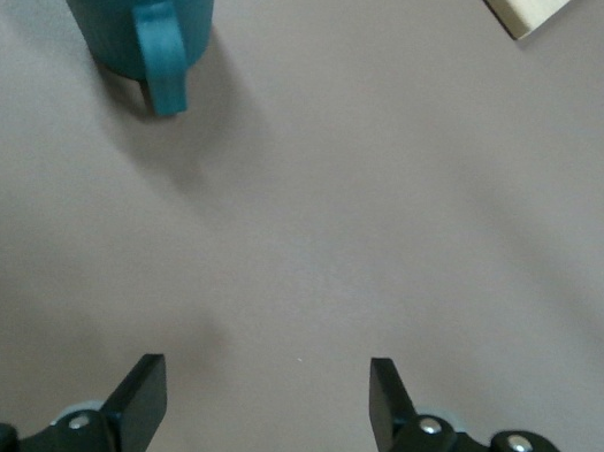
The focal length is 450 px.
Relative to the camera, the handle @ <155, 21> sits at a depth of 7.5in.
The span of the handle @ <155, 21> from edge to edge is 0.7in.
